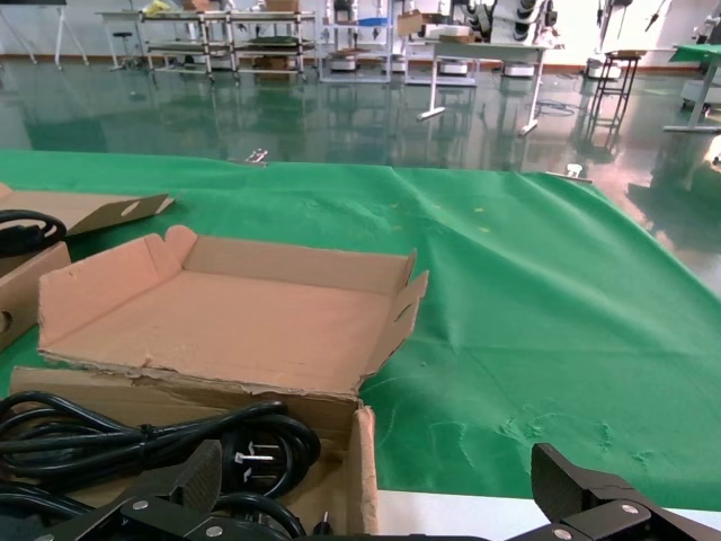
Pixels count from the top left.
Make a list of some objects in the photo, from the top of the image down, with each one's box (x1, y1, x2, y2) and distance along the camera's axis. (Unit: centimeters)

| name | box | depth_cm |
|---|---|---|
| metal shelf rack | [317, 0, 393, 83] | 474.3 |
| open cardboard box | [397, 9, 442, 37] | 320.6 |
| metal shelf rack | [403, 38, 480, 87] | 470.7 |
| white folding table | [417, 42, 548, 135] | 272.9 |
| black stool | [590, 50, 646, 128] | 358.2 |
| green cloth | [0, 151, 721, 509] | 39.0 |
| open cardboard box | [0, 184, 172, 351] | 42.2 |
| black power cable | [0, 210, 66, 258] | 38.3 |
| open cardboard box | [12, 227, 428, 533] | 34.5 |
| black power cable | [0, 391, 320, 497] | 24.9 |
| black power cable | [0, 481, 91, 520] | 23.3 |
| black power cable | [214, 493, 306, 538] | 21.2 |

